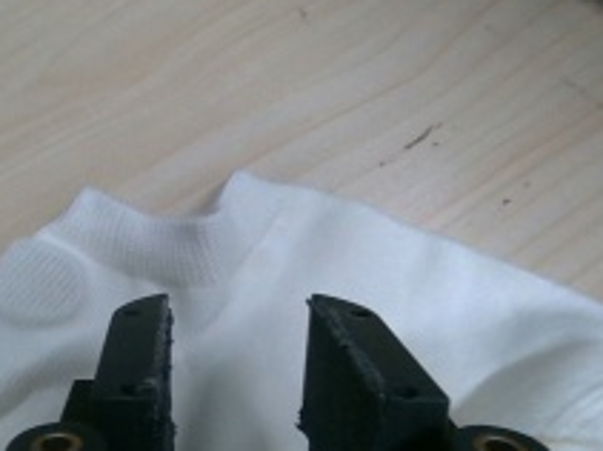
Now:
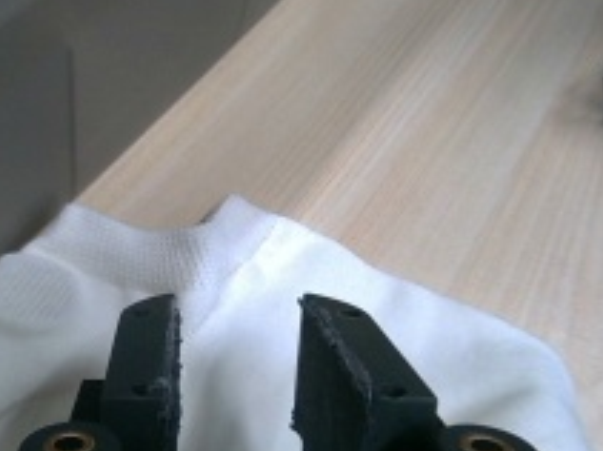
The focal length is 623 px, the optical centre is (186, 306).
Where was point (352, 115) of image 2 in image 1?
out of view
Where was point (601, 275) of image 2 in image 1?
out of view
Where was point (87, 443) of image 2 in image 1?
on the gripper
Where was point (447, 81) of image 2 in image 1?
out of view
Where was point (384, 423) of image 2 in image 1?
on the gripper
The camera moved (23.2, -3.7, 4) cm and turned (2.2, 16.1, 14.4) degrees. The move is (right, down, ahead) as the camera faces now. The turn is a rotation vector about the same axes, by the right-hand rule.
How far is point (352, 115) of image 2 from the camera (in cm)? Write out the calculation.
Same point in image 1: out of view, so can't triangulate
Estimated depth ≈ 18.4 cm
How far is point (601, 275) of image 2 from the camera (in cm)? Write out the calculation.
Same point in image 1: out of view, so can't triangulate
Estimated depth ≈ 16.5 cm
